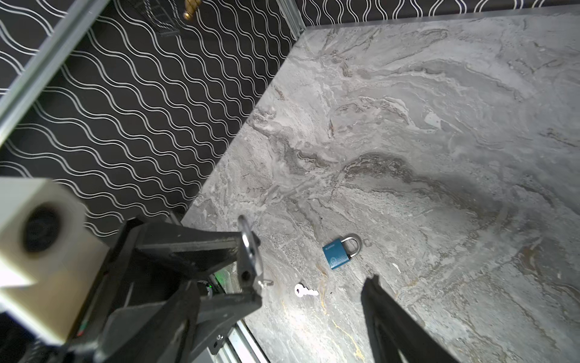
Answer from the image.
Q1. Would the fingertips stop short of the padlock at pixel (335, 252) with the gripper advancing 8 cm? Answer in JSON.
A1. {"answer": true}

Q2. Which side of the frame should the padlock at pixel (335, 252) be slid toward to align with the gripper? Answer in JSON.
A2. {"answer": "left"}

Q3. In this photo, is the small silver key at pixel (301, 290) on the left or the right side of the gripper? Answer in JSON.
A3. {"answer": "right"}

